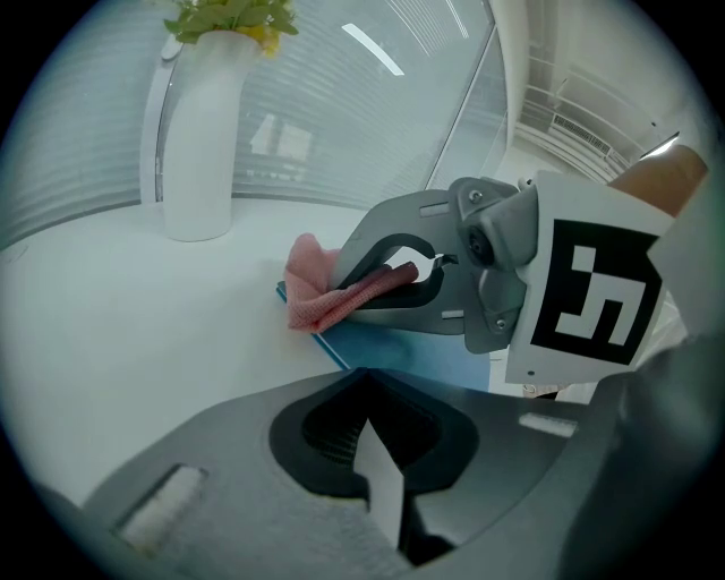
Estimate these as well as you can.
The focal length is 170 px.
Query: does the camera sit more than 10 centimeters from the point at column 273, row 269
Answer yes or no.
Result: Yes.
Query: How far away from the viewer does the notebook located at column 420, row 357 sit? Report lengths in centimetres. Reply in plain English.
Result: Depth: 15.2 centimeters.
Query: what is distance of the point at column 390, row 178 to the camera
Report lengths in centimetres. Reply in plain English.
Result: Roughly 64.5 centimeters from the viewpoint.
